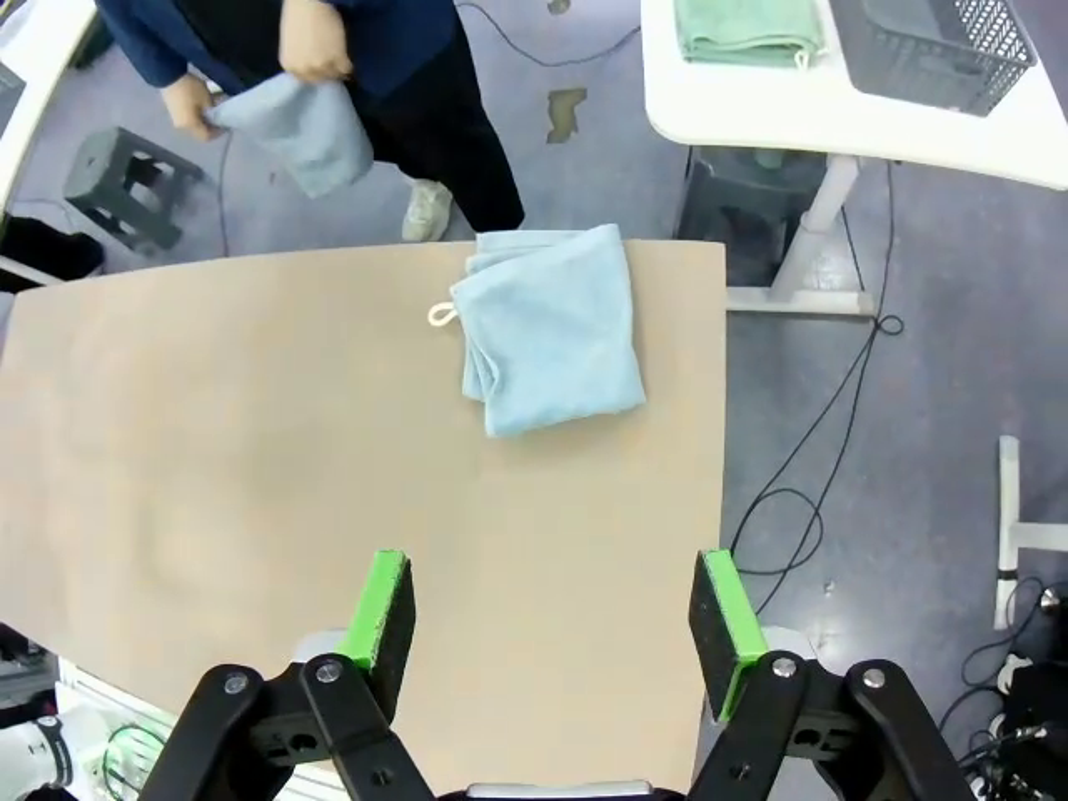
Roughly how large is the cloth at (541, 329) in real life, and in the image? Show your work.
Actual size ≈ 16.2 cm
Opposite edges: (466, 340), (631, 318)
Apparent size = √((631 - 466)² + (340 - 318)²) = 166 px
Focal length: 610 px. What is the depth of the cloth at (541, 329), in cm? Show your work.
Distance = focal length × actual size / apparent size = 610 × 16.2 / 166 = 59.5 cm
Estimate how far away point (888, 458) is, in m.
1.313
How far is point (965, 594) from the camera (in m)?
1.214
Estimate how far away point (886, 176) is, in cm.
140.9
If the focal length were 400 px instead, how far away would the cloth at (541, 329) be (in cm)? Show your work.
Distance = focal length × actual size / apparent size = 400 × 16.2 / 166 = 39.0 cm
